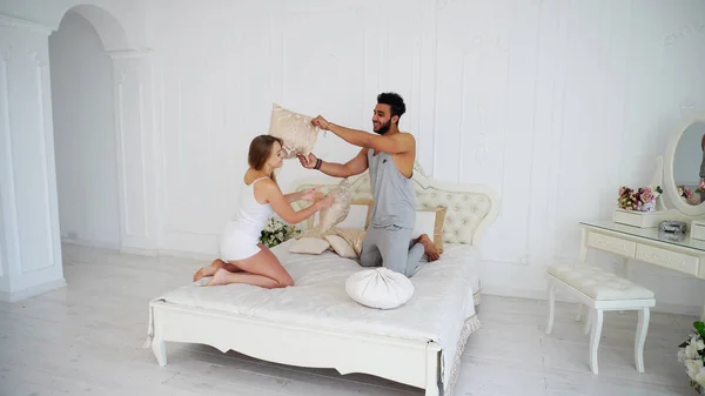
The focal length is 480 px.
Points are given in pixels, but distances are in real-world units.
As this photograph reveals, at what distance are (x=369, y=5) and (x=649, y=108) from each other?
9.14 feet

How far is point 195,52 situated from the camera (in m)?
5.75

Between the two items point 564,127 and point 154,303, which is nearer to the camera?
point 154,303

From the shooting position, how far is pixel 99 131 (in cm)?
643

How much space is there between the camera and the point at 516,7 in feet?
14.5

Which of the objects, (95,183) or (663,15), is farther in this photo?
(95,183)

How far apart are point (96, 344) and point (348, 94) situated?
3.24 metres

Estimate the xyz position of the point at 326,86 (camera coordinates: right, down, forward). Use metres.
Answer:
(-0.28, -1.20, 5.17)

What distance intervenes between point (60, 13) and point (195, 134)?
182 cm

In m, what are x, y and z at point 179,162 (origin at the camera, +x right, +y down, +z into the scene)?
(-2.16, -0.44, 5.98)

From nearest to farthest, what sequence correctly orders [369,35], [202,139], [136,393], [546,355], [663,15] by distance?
[136,393]
[546,355]
[663,15]
[369,35]
[202,139]

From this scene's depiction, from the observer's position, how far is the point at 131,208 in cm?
620

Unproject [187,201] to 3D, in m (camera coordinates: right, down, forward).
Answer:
(-2.06, 0.04, 5.98)

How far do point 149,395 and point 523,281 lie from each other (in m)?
3.41

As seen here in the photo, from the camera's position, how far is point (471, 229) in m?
4.58

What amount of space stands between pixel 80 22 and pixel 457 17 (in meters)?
4.95

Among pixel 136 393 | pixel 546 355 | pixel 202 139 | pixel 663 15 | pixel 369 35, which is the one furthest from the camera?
pixel 202 139

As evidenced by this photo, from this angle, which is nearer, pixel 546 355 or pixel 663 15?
pixel 546 355

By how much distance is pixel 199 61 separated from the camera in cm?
574

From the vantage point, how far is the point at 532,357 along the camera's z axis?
130 inches

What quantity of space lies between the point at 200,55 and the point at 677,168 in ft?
16.5

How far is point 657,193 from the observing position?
12.5 ft

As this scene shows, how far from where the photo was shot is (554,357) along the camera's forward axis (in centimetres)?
330
